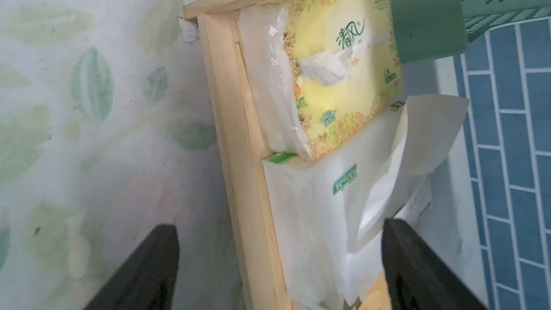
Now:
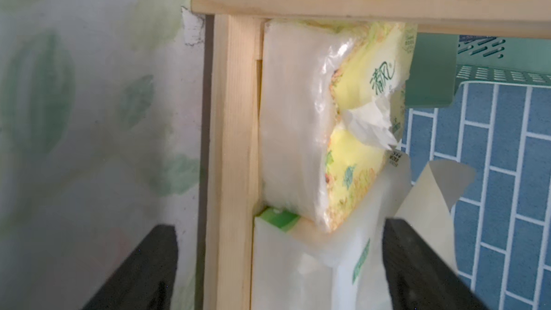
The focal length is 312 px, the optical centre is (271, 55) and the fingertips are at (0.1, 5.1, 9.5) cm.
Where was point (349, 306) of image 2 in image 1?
[335, 212]
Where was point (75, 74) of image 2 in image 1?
[112, 72]
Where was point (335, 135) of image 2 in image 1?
[303, 85]
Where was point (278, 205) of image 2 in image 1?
[279, 150]
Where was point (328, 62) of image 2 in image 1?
[272, 28]
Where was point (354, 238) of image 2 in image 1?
[334, 161]
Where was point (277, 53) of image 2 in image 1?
[247, 33]
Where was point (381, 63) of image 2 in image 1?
[348, 23]
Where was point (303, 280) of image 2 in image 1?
[299, 198]
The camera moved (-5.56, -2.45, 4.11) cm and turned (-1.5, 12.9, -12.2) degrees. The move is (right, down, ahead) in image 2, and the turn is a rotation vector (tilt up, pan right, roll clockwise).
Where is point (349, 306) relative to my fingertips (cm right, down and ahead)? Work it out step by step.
In image 1: (335, 212)
Lens distortion: small
With the camera's turn undone = (335, 212) rotated by (1.5, -12.9, 12.2) degrees = (231, 203)
Disparity in x = 231 - 349 = -118 px
Pixels from centre = 231 - 271 = -40 px
Depth = (focal length * move right - pixels from centre * move ahead) / disparity = (312 * (-5.56) - (-40) * 4.11) / (-118) = (-1734.72 - (-164.4)) / (-118) = -1570.32 / (-118) = 13.3 cm
Right of the camera ~ 3.3 cm
Down from the camera ~ 10.0 cm
Offset = (right, down, depth) - fingertips = (3.3, 10.0, 13.3) - (0.1, 5.1, 9.5) = (3.2, 4.9, 3.8) cm
Between the fingers? no
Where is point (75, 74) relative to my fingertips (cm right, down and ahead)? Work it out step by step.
In image 1: (112, 72)
Lens distortion: small
With the camera's turn undone = (112, 72) rotated by (1.5, -12.9, 12.2) degrees = (11, 18)
Disparity in x = 11 - 75 = -64 px
Pixels from centre = 11 - 271 = -260 px
Depth = (focal length * move right - pixels from centre * move ahead) / disparity = (312 * (-5.56) - (-260) * 4.11) / (-64) = (-1734.72 - (-1068.6)) / (-64) = -666.12 / (-64) = 10.4 cm
Right of the camera = (x - centre x) * depth / focal length = (75 - 271) * 10.4 / 312 = -6.5 cm
Down from the camera = (y - centre y) * depth / focal length = (74 - 55) * 10.4 / 312 = 0.6 cm
Offset = (right, down, depth) - fingertips = (-6.5, 0.6, 10.4) - (0.1, 5.1, 9.5) = (-6.6, -4.5, 0.9) cm
Between the fingers? no
